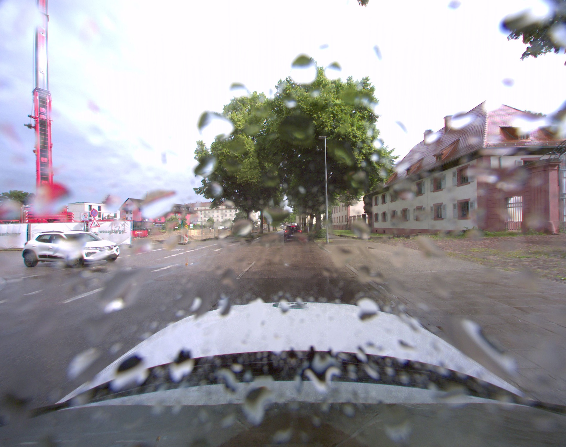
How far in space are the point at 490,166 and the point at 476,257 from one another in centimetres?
1384

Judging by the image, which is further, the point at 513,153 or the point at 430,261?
the point at 513,153

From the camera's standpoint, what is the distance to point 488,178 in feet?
54.0

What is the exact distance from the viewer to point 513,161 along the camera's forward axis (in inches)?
651

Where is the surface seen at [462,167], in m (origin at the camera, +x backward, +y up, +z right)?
(-18.76, 4.74, 15.57)

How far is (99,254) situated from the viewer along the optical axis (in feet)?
29.4

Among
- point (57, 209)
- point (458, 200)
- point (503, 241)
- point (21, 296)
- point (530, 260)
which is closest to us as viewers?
point (21, 296)

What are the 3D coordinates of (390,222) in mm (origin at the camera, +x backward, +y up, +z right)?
(-32652, 28, 15959)

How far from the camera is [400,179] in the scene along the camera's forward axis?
2876 centimetres

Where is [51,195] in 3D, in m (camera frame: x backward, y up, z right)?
(-22.89, 2.87, -25.49)

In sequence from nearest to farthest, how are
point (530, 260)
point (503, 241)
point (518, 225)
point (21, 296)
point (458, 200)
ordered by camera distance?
point (21, 296)
point (530, 260)
point (503, 241)
point (518, 225)
point (458, 200)

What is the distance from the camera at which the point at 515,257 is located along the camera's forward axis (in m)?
7.28

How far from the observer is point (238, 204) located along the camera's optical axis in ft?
85.4

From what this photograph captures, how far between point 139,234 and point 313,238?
1869 cm

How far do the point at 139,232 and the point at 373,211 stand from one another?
36.1m

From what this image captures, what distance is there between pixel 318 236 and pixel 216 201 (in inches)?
544

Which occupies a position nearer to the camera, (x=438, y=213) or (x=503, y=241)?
(x=503, y=241)

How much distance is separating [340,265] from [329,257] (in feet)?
5.70

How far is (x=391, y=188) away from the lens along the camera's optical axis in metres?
31.9

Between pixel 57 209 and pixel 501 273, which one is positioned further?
pixel 57 209

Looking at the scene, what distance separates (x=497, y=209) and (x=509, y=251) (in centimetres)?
1060

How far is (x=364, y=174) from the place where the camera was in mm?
20116

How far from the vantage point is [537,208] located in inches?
516
